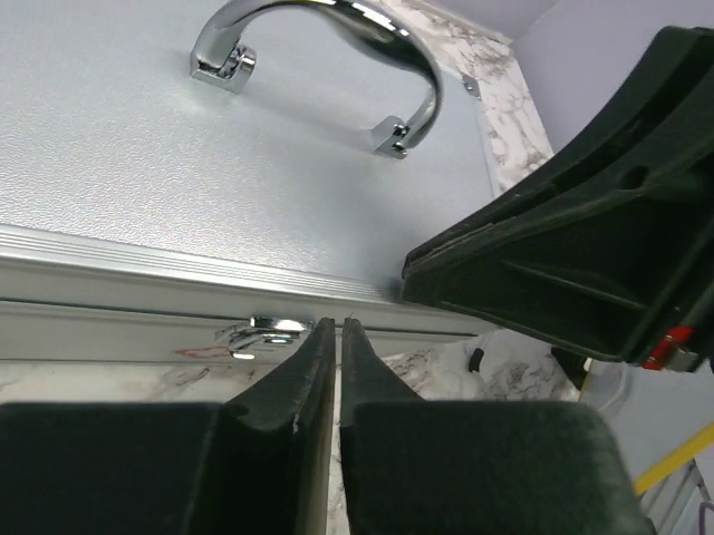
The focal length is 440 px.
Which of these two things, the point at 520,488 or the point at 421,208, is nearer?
the point at 520,488

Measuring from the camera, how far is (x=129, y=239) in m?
0.119

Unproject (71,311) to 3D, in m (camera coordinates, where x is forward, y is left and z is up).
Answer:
(0.136, 0.091, -0.012)

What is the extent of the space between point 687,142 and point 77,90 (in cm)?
16.6

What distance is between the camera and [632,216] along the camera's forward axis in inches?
5.34

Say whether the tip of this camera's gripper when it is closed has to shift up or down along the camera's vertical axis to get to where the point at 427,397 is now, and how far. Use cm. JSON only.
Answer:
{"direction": "down", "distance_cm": 9.1}

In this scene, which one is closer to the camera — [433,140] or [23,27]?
[23,27]

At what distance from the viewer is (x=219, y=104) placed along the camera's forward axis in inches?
5.92

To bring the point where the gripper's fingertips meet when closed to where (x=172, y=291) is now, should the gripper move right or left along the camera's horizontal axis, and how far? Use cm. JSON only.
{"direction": "left", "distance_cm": 5.0}

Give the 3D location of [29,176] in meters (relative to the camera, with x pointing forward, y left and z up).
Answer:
(0.106, 0.082, 0.024)

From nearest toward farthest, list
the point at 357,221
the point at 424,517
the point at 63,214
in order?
the point at 424,517 < the point at 63,214 < the point at 357,221

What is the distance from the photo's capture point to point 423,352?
402mm

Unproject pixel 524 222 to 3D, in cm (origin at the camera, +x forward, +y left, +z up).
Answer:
(14.1, -5.3, 1.6)

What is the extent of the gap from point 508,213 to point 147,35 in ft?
0.438

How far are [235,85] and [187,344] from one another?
123 mm

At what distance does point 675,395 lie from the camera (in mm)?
268

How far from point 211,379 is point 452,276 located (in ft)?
0.613

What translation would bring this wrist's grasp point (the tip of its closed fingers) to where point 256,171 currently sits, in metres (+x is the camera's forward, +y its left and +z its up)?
(0.004, 0.030, 0.054)

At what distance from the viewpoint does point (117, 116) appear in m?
0.126

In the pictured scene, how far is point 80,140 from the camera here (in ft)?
0.384

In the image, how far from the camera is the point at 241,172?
0.149 metres

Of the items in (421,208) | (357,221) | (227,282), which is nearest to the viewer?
(227,282)

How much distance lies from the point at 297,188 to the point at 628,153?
0.357 feet

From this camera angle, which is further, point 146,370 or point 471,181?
point 146,370

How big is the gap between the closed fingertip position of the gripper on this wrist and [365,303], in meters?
0.021

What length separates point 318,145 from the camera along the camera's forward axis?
0.574 ft

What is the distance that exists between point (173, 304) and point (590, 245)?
13.9 cm
